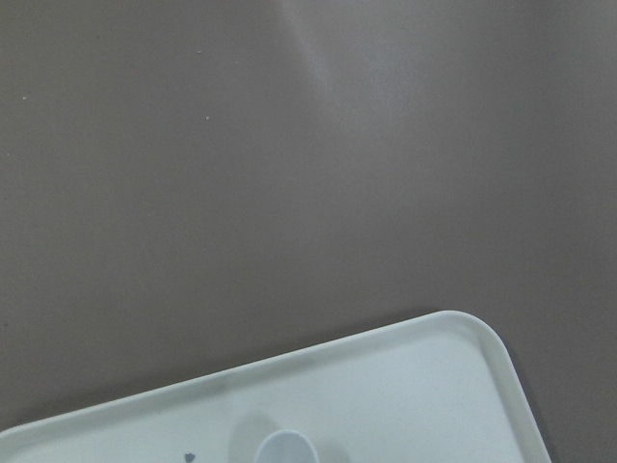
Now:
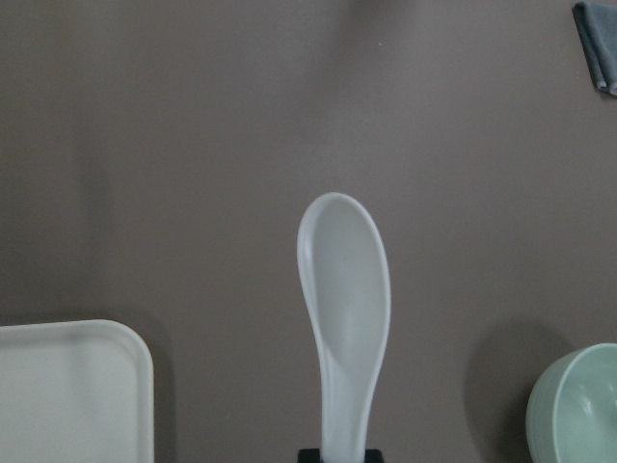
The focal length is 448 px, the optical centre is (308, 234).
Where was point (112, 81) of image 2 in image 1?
[354, 83]
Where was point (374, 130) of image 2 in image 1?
[607, 71]
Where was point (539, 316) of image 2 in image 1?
out of view
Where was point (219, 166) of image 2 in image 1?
[477, 141]
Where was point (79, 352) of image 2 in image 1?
[423, 349]
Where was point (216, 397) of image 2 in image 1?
[561, 374]
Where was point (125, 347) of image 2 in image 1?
[464, 337]
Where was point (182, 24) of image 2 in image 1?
[393, 13]
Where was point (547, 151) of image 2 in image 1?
out of view
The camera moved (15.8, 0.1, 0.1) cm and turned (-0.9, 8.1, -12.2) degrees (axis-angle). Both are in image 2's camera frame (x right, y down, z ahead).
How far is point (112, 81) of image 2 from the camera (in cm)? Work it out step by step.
Same point in image 1: (354, 83)
Lens distortion: small
Corrected for the turn = (354, 83) rotated by (0.9, -8.1, 12.2) degrees = (323, 83)
Disparity in x = 323 - 112 = 211 px
Pixels from centre = 323 - 308 = 15 px
Depth = (focal length * move right - pixels from centre * move ahead) / disparity = (448 * 15.8 - 15 * 0.1) / 211 = (7078.4 - 1.5) / 211 = 7076.9 / 211 = 33.5 cm
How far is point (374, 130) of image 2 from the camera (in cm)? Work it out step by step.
Same point in image 1: (607, 71)
Lens distortion: small
Corrected for the turn = (607, 71) rotated by (0.9, -8.1, 12.2) degrees = (550, 132)
Disparity in x = 550 - 374 = 176 px
Pixels from centre = 550 - 308 = 242 px
Depth = (focal length * move right - pixels from centre * move ahead) / disparity = (448 * 15.8 - 242 * 0.1) / 176 = (7078.4 - 24.2) / 176 = 7054.2 / 176 = 40.1 cm
